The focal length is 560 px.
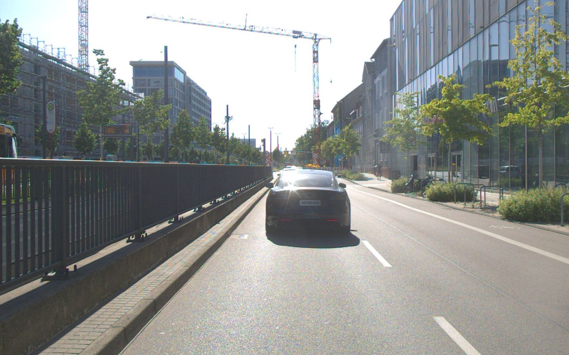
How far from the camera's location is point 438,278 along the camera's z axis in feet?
25.5

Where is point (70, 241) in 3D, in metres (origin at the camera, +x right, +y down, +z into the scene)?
(-1.95, 0.56, 5.18)

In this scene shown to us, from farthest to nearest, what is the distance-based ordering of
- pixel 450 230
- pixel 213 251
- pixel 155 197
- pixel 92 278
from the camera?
pixel 450 230 → pixel 213 251 → pixel 155 197 → pixel 92 278

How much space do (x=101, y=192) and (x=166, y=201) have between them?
304 centimetres

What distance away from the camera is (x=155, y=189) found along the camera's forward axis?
8.25 meters

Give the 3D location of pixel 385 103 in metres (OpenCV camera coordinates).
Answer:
(12.11, -8.52, 66.24)

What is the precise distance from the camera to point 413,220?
53.5 feet

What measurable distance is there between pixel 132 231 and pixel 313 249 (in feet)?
14.5

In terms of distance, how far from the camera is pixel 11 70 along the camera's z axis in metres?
17.6

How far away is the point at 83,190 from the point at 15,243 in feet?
4.41

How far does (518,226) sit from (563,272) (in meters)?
6.52

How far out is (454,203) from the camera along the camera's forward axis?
2425 centimetres

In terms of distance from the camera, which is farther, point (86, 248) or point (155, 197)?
point (155, 197)

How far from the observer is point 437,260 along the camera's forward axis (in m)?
9.22

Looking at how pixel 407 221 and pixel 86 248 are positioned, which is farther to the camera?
pixel 407 221

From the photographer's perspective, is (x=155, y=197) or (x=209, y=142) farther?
(x=209, y=142)

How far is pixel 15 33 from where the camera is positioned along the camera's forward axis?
16.9 m

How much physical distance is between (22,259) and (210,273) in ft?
13.3

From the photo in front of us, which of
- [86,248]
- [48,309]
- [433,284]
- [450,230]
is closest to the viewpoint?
[48,309]

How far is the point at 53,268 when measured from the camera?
479 cm

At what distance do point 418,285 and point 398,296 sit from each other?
83 centimetres

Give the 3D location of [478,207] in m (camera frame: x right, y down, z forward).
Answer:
(7.73, 1.12, 21.86)

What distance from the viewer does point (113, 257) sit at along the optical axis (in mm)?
6251
